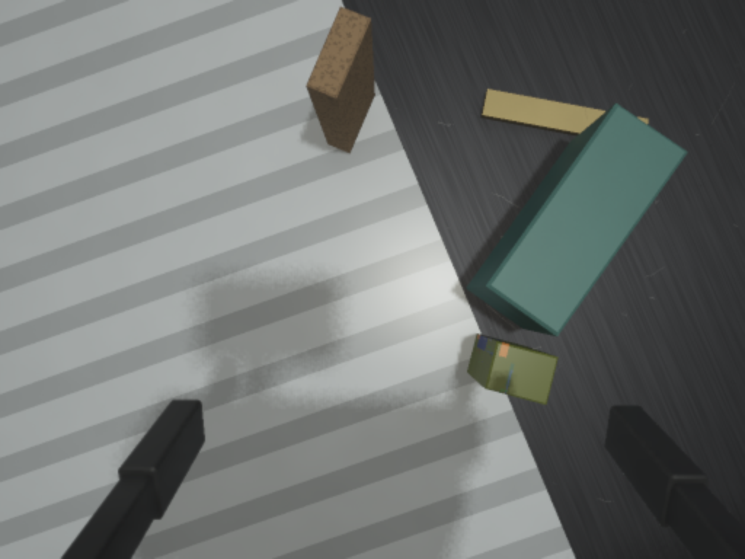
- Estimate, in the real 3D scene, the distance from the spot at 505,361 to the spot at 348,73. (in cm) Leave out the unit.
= 13.5
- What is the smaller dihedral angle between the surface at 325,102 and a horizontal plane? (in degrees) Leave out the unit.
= 90
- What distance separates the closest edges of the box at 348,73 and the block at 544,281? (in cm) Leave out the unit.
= 9.2
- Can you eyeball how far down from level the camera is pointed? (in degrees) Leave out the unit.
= 87
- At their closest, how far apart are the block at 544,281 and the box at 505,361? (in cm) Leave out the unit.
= 0.8
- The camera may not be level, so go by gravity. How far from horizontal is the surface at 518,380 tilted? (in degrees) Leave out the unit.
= 0
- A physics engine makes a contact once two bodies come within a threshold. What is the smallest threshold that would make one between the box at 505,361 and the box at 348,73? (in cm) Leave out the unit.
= 11.7
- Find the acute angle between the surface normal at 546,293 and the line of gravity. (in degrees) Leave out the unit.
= 0
